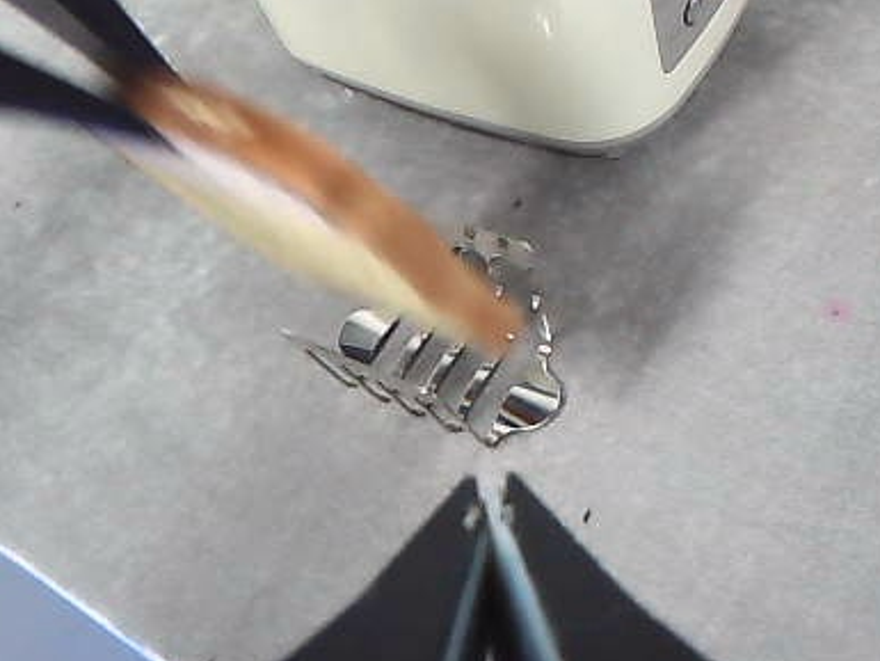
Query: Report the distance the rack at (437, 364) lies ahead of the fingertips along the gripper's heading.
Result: approximately 12.3 in
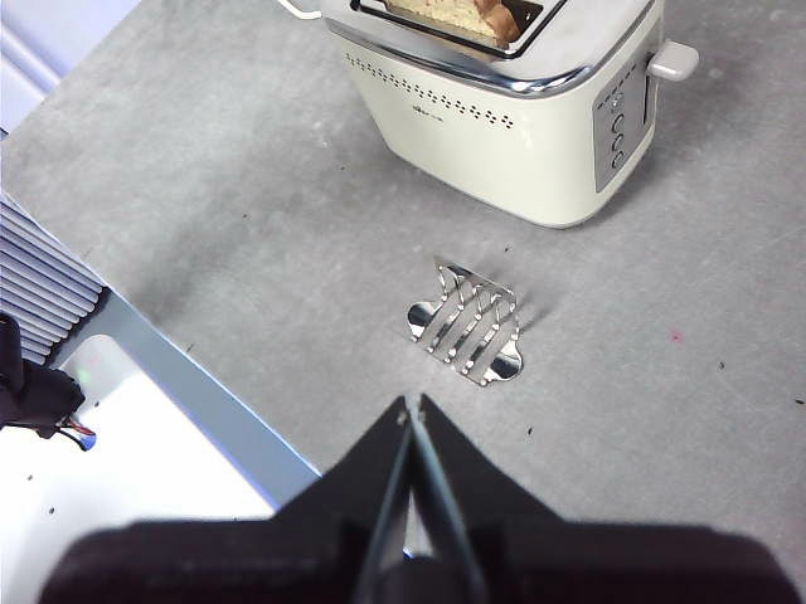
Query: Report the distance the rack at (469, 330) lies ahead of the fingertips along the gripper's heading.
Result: approximately 13.5 in
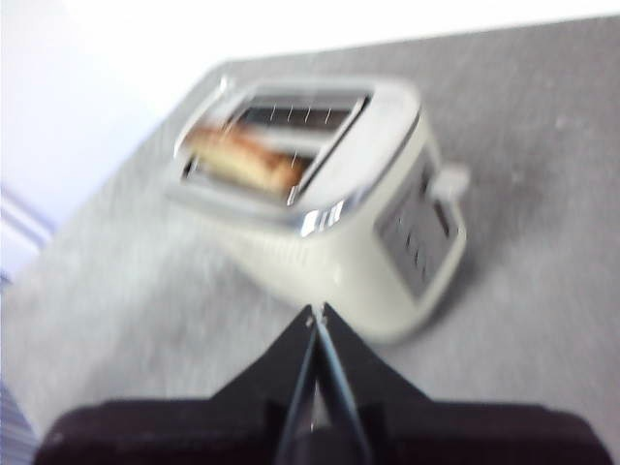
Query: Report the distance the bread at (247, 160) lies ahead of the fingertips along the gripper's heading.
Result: approximately 9.1 in
